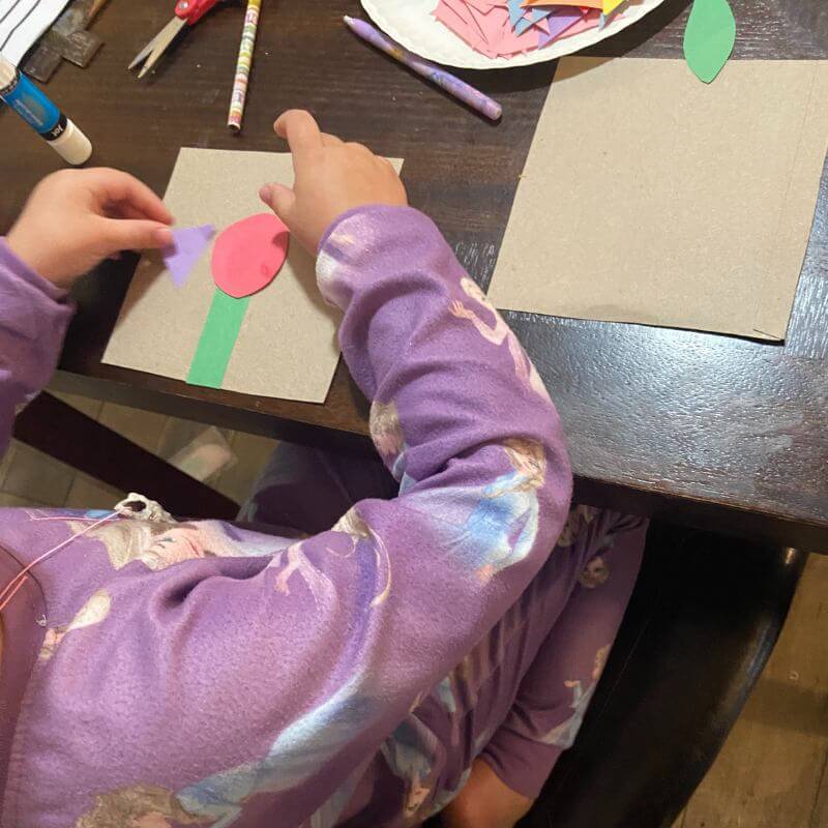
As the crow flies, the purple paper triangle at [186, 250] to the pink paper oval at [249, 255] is 0.05 m.
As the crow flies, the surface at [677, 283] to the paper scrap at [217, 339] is 0.30 m.
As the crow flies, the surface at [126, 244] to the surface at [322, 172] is 0.15 m.
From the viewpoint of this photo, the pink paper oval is 0.77 m away.
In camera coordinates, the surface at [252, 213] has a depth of 0.78 m.
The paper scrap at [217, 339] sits 0.76 m from the camera.
